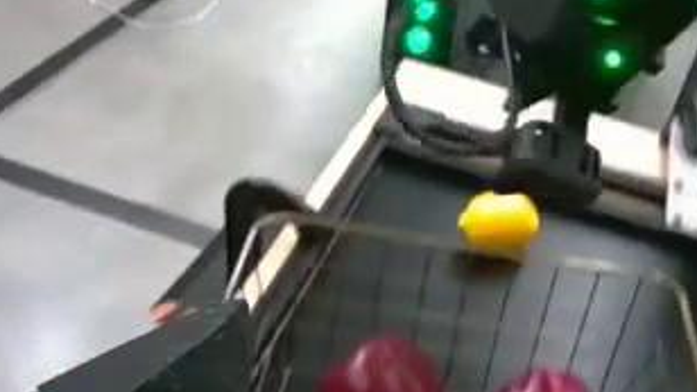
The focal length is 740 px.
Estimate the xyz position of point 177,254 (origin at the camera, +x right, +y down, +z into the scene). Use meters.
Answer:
(-0.389, 0.138, 1.785)

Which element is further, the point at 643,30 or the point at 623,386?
the point at 623,386

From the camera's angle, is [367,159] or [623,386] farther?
[367,159]

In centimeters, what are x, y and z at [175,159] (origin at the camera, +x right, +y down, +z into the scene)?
(-45.1, -9.6, 205.0)

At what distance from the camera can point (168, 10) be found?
8.692 ft

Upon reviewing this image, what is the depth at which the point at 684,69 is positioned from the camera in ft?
8.025

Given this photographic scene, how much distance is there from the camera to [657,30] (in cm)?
37.2

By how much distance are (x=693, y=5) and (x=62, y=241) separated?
65.78 inches

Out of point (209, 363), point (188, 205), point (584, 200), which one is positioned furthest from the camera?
point (188, 205)

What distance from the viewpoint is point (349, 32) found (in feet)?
8.600

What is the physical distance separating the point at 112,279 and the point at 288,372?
1.271 m

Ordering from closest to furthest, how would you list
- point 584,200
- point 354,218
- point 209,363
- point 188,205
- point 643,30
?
point 209,363
point 643,30
point 584,200
point 354,218
point 188,205

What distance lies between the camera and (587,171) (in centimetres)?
41.4

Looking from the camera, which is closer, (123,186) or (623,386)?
(623,386)

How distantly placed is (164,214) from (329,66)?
825mm

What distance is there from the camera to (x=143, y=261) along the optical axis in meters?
1.761

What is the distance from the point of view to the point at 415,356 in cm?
47.3

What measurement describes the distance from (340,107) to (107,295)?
3.000 ft

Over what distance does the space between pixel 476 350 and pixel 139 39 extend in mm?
2170

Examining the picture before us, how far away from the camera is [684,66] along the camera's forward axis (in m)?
2.462

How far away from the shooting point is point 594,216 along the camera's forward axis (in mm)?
680

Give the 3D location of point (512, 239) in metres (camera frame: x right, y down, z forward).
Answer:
(0.142, 0.037, 0.621)

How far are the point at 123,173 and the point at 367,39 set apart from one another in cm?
100.3
